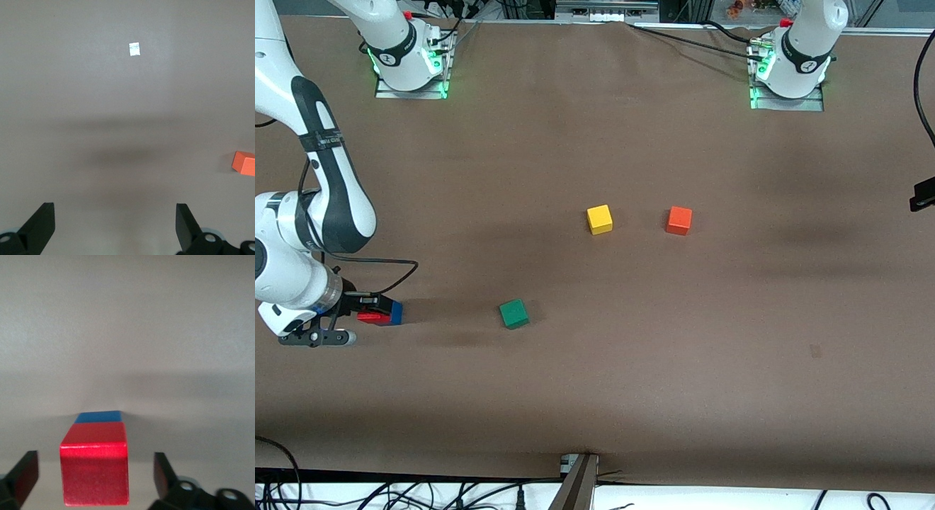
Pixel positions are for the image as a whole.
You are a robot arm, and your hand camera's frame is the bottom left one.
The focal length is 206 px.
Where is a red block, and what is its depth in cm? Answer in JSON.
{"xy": [95, 469], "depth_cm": 15.1}
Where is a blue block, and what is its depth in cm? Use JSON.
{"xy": [98, 416], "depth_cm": 22.0}
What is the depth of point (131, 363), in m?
0.233
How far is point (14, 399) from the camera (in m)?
0.240
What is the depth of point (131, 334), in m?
0.229
